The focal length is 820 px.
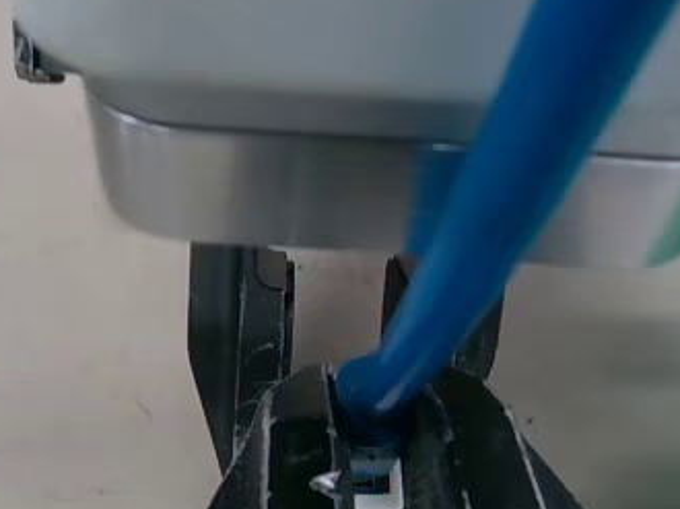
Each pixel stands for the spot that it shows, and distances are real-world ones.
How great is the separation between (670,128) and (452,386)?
0.033m

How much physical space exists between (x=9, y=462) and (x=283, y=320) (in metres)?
0.056

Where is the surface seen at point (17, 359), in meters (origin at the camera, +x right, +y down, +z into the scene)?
(-0.057, 0.019, 0.140)

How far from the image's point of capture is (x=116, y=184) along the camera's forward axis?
71 millimetres

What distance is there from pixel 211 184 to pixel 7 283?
0.092m

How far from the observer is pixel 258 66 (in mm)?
59

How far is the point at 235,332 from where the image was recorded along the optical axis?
11.7cm

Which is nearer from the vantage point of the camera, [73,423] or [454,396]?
[454,396]

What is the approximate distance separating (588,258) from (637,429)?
0.092 metres

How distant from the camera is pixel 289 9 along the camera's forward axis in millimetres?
56

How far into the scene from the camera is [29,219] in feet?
0.494

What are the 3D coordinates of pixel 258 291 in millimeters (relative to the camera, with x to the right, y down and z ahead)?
(-12, 5, 118)

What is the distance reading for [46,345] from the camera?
0.466ft

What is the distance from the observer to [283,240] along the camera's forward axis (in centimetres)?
7.2

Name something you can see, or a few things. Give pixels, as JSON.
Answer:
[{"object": "cable", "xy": [549, 95]}]

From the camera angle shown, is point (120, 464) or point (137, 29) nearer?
point (137, 29)

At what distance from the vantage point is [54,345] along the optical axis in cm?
14.2

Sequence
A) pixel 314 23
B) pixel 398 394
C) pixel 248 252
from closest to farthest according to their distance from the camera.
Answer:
pixel 314 23 < pixel 398 394 < pixel 248 252
